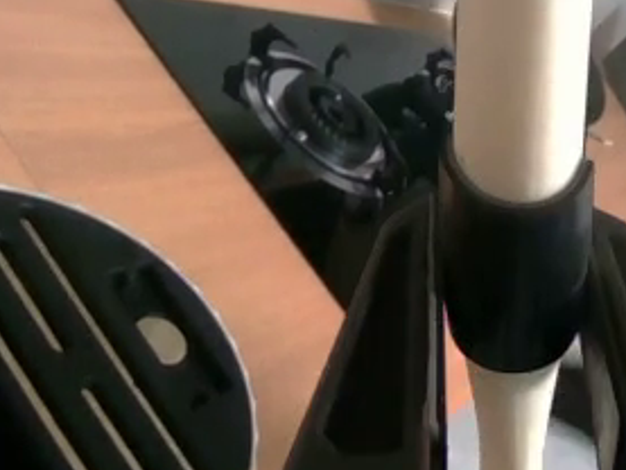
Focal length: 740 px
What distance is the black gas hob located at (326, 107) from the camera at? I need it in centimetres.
~69.8 centimetres
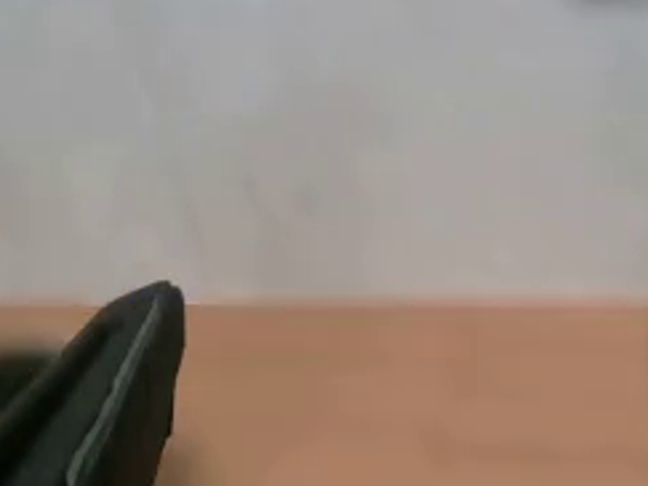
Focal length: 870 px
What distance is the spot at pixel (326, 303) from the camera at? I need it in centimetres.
~94.9 centimetres
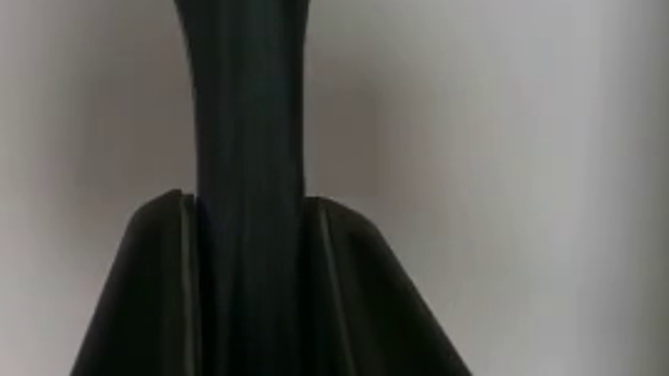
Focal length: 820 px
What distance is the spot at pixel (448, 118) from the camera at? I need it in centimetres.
~24.5 centimetres
